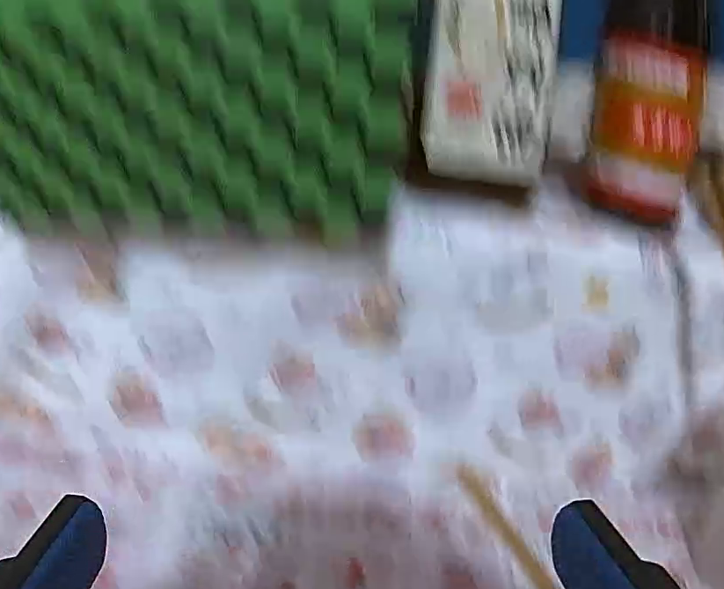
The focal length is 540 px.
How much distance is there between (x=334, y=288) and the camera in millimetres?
240

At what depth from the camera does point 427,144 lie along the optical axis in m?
0.246

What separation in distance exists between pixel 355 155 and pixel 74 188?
112 mm

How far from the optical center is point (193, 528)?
242 mm

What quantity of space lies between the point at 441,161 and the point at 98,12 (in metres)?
0.163

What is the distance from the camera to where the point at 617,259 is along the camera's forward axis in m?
0.240

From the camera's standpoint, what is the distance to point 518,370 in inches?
10.35

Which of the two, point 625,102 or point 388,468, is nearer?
point 625,102

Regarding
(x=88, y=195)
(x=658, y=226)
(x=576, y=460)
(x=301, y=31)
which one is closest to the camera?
(x=301, y=31)

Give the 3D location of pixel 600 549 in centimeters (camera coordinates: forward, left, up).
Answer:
(8.4, -4.5, -4.5)

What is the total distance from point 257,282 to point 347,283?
1.57 inches

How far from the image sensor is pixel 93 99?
177 millimetres

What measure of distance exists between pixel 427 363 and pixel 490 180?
9.4 cm

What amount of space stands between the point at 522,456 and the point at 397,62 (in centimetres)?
21.8

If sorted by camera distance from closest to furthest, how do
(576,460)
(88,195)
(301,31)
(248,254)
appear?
(301,31) < (88,195) < (248,254) < (576,460)

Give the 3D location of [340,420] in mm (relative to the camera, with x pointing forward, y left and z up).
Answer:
(272, 11, -64)

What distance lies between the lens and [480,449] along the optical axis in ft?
0.932

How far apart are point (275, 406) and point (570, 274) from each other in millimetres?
158

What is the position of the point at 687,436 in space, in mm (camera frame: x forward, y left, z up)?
(288, -207, -83)

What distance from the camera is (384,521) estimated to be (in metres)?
0.262

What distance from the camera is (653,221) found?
26.1 centimetres

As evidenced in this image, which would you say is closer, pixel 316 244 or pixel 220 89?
pixel 220 89

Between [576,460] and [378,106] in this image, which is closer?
[378,106]
